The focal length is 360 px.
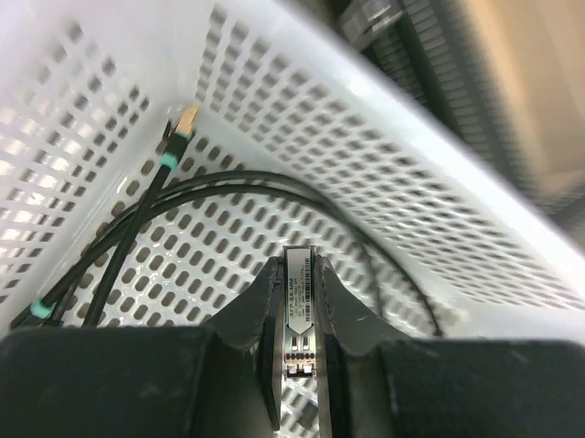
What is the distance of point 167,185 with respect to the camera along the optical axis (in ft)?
0.73

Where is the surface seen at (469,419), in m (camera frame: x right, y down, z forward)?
(0.014, 0.016, 0.029)

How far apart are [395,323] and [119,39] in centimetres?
24.1

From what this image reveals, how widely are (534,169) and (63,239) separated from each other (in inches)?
10.73

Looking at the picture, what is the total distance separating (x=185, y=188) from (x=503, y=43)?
0.25 m

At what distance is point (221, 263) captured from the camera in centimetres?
23.3

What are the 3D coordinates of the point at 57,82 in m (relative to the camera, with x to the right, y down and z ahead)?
(-0.102, -0.058, 0.150)

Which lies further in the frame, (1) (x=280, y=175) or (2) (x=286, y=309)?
(1) (x=280, y=175)

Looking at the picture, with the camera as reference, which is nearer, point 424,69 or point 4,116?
point 4,116

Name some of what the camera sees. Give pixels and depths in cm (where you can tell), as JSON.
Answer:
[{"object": "plug", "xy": [298, 301], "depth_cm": 13.4}, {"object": "basket", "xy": [384, 182]}]

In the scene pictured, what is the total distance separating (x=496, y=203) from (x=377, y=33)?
0.400ft

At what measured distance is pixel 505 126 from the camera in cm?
19.4

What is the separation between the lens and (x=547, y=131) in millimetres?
267

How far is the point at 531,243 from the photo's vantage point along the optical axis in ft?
0.53

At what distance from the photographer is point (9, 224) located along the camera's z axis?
0.17 metres

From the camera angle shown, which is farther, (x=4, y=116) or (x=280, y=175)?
(x=280, y=175)

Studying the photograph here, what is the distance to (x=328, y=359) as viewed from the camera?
6.1 cm

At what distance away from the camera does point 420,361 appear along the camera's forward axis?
32 mm
